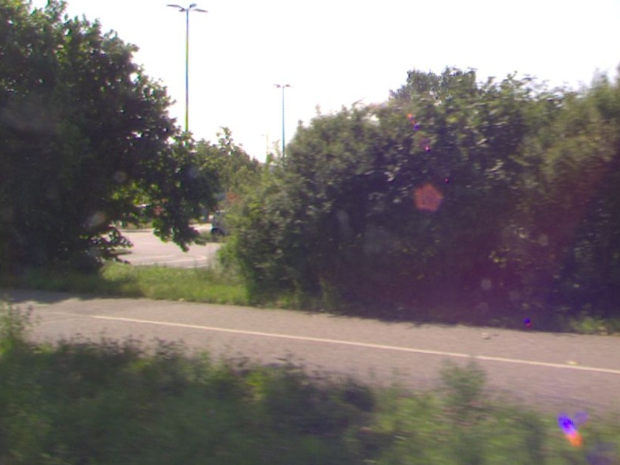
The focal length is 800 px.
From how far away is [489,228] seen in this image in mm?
11391

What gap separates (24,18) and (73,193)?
388 centimetres

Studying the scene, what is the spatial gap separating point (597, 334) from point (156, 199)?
1454 cm

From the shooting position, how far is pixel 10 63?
19036 millimetres

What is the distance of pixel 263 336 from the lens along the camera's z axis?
970cm

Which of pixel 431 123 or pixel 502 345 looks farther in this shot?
pixel 431 123

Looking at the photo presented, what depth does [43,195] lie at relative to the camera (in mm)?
19142

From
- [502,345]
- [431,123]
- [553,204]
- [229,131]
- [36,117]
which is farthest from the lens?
[229,131]

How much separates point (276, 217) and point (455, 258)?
9.90 ft

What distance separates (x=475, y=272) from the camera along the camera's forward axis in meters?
11.8

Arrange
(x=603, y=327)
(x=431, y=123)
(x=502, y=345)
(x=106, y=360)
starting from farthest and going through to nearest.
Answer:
1. (x=431, y=123)
2. (x=603, y=327)
3. (x=502, y=345)
4. (x=106, y=360)

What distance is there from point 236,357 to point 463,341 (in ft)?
8.18

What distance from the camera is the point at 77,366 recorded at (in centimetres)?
775

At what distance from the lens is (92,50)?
2024 cm

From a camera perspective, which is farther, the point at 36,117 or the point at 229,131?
the point at 229,131

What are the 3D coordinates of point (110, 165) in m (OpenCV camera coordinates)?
(-4.50, -1.51, 19.67)

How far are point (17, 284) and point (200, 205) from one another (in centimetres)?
561

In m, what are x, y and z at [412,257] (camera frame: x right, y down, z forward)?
(1.60, 0.38, 12.34)

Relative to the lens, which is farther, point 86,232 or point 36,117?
point 86,232

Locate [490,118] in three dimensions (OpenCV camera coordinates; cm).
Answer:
(265, -161, 1146)

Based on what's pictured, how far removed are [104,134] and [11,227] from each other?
2841mm

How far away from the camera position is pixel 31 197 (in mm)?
19209

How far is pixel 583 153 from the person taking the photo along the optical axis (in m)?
9.60
